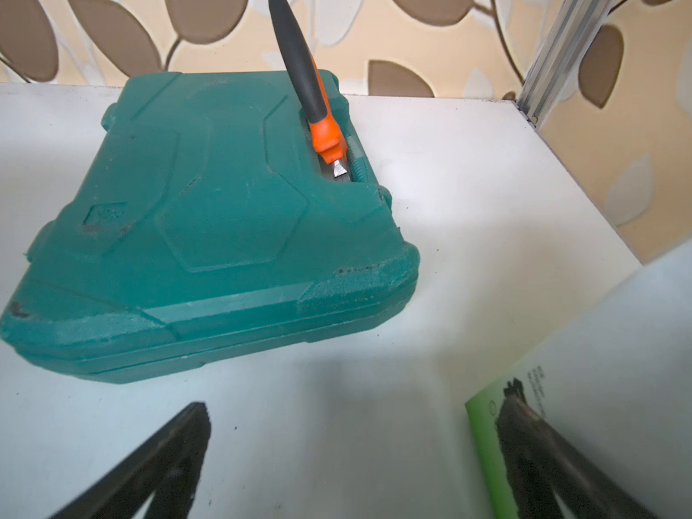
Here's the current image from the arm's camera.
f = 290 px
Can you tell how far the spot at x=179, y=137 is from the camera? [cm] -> 19.6 cm
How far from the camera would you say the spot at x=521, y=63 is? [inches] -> 15.4 in
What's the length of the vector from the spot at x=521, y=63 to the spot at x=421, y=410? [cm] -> 44.9 cm
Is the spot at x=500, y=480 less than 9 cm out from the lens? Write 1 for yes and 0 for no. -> 0
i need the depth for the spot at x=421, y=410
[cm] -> 15.8 cm
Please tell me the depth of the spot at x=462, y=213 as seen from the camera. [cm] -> 25.5 cm
